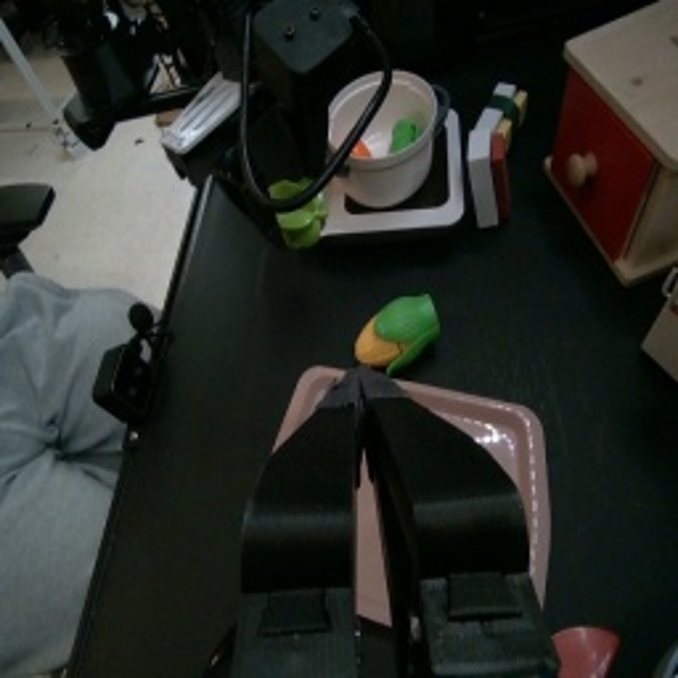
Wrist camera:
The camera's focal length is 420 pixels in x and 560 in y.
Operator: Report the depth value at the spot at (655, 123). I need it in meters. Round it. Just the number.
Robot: 0.31
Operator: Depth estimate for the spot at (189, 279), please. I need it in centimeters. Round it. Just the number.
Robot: 49
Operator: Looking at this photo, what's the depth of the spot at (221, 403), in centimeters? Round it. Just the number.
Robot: 40
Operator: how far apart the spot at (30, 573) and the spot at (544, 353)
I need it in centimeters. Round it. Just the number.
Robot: 49
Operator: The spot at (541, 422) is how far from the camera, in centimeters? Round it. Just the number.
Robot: 34
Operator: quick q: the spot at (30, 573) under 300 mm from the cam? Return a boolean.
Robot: false
